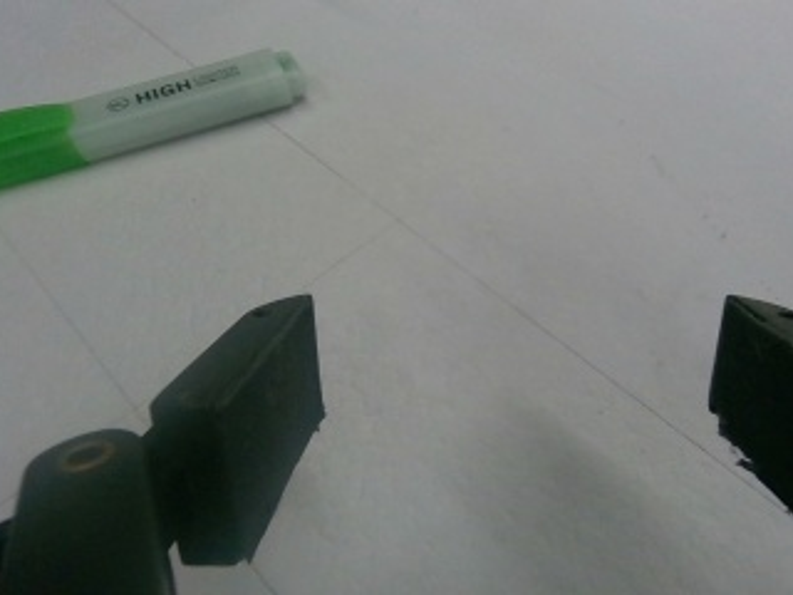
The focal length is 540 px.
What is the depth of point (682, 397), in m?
0.147
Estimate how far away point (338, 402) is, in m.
0.143
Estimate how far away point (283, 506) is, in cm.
12.8
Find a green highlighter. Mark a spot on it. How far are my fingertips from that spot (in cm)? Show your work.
Where the fingertips would meet: pixel (509, 338), depth ≈ 11.2 cm
Green highlighter: pixel (18, 145), depth ≈ 17.7 cm
Ahead = object depth - fingertip depth = 17.7 - 11.2 = 6.5 cm
Right of the fingertips ≈ -15.7 cm
Down from the fingertips ≈ -5.9 cm
Distance = √(ahead² + right² + down²) = √(6.5² + (-15.7)² + (-5.9)²) = 18.0 cm
